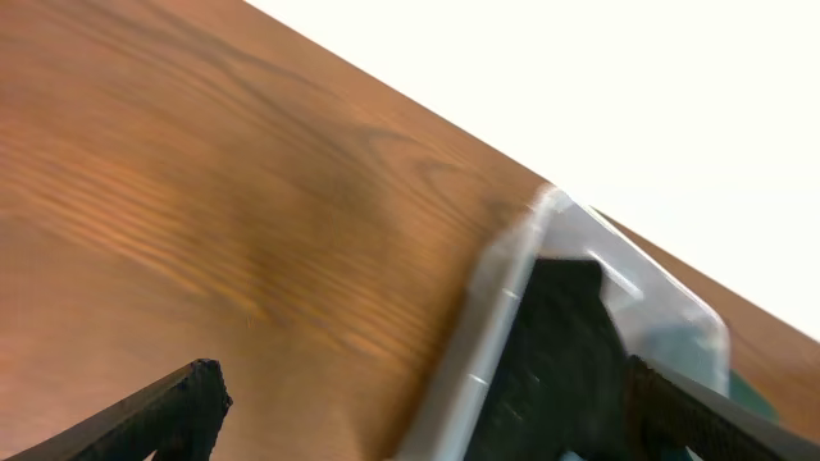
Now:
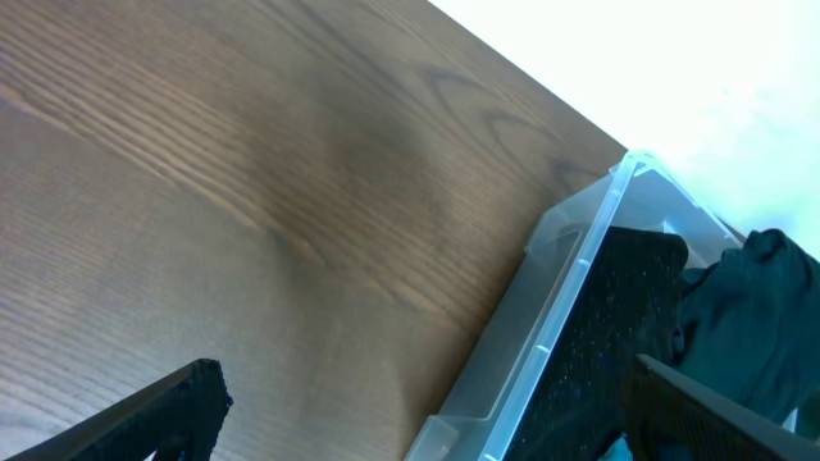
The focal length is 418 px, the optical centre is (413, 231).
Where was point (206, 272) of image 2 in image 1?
[151, 341]
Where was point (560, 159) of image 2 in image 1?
[494, 200]
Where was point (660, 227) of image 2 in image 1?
[585, 255]
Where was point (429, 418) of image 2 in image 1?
[385, 460]
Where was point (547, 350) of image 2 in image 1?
[485, 381]
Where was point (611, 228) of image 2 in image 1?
[538, 260]
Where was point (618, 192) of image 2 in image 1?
[538, 227]
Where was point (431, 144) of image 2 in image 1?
[369, 197]
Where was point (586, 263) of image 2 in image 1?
[512, 294]
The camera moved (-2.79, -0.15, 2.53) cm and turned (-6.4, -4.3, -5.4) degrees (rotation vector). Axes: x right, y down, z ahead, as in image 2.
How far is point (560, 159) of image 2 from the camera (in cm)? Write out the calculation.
Same point in image 1: (494, 200)
Lens distortion: small
With the camera's turn undone = (494, 200) rotated by (6.4, 4.3, 5.4) degrees = (533, 161)
Shift in x = 533 - 560 = -27 px
Pixels from centre = 533 - 413 = 120 px
Depth = (focal length * move right - pixels from centre * move ahead) / shift = (418 * (-2.79) - 120 * 2.53) / (-27) = (-1166.22 - 303.6) / (-27) = -1469.82 / (-27) = 54.4 cm
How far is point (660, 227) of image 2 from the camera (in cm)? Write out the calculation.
Same point in image 1: (585, 255)
Lens distortion: small
With the camera's turn undone = (585, 255) rotated by (6.4, 4.3, 5.4) degrees = (621, 226)
Shift in x = 621 - 660 = -39 px
Pixels from centre = 621 - 413 = 208 px
Depth = (focal length * move right - pixels from centre * move ahead) / shift = (418 * (-2.79) - 208 * 2.53) / (-39) = (-1166.22 - 526.24) / (-39) = -1692.46 / (-39) = 43.4 cm
